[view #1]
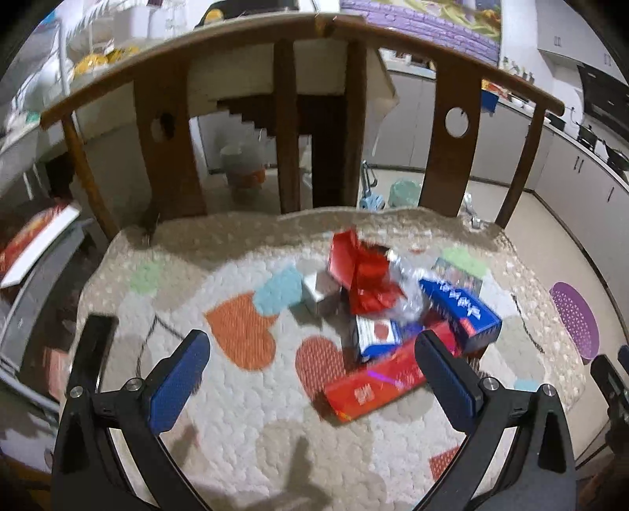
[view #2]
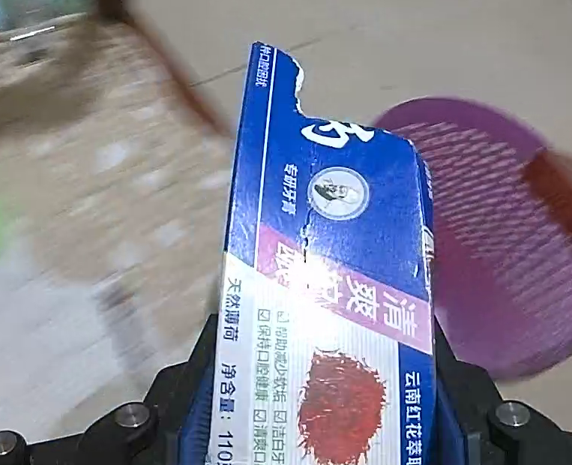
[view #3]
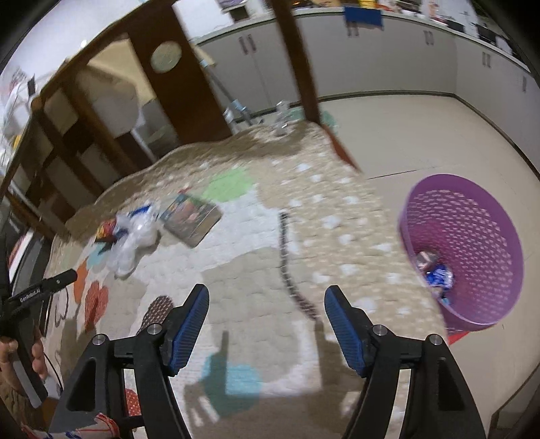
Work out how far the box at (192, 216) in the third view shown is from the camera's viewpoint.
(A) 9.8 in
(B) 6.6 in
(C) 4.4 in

A

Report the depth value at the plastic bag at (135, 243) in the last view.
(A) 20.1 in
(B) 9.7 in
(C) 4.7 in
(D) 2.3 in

B

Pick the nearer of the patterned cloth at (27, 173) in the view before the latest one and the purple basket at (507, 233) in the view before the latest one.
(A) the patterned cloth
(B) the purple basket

A

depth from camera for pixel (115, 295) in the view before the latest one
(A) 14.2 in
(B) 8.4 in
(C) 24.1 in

B

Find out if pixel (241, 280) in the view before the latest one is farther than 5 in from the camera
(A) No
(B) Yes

A

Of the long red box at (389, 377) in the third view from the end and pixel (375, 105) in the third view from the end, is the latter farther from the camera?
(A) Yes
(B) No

A

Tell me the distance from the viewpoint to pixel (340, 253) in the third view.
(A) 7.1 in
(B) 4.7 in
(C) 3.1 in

A

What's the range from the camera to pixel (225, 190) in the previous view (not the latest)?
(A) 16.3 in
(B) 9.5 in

B

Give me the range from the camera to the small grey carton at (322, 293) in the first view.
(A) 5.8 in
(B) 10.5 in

B

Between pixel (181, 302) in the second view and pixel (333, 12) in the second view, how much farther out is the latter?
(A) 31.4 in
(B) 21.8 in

A

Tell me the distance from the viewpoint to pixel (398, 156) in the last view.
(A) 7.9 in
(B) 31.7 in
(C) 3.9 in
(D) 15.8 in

B

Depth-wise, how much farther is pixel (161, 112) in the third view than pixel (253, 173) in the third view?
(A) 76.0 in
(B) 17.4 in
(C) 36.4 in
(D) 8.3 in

C

